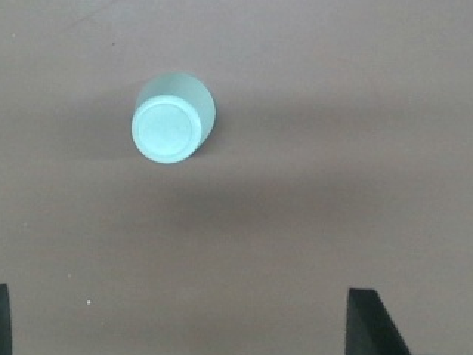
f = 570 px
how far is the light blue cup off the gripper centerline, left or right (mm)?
24 mm to the left, roughly.
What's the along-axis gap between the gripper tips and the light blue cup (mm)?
About 296 mm, forward only.
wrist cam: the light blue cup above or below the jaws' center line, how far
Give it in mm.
Jog 7 mm up.
